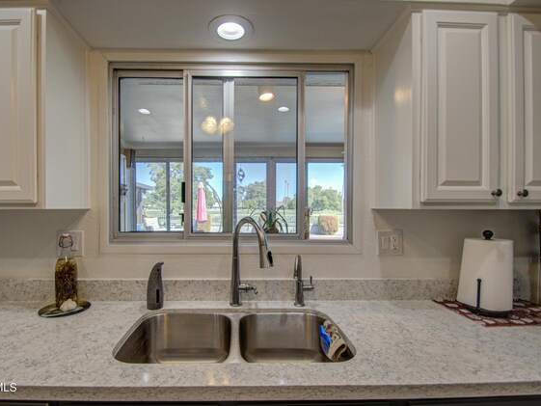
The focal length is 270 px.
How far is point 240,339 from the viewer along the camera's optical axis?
1203 mm

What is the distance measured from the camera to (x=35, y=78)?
3.27 ft

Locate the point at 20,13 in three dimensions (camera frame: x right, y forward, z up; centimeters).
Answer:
(-97, 99, 74)

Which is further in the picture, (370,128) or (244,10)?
(370,128)

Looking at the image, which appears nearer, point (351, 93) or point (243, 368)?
point (243, 368)

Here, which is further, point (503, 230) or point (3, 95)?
point (503, 230)

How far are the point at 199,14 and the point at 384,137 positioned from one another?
99 cm

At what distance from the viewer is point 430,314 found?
1.23m

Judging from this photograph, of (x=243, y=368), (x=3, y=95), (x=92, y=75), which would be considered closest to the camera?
(x=243, y=368)

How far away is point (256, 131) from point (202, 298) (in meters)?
1.53

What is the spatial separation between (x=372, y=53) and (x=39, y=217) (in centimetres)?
190

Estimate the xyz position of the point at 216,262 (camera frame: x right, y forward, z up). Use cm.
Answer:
(-28, 137, -31)

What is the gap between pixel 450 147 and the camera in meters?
1.11

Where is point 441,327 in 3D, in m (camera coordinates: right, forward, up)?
(0.67, 1.10, -0.49)

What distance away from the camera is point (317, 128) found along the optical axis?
3.16 metres

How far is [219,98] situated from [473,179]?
50.1 inches

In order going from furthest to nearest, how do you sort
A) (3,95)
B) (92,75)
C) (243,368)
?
(92,75) → (3,95) → (243,368)

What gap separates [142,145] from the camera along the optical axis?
6.11ft

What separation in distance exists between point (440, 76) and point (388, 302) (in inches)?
40.9

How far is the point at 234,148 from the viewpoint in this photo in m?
1.54

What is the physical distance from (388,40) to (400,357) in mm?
1317

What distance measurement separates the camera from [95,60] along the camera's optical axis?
1.33 m

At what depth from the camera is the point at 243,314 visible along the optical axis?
1.24m
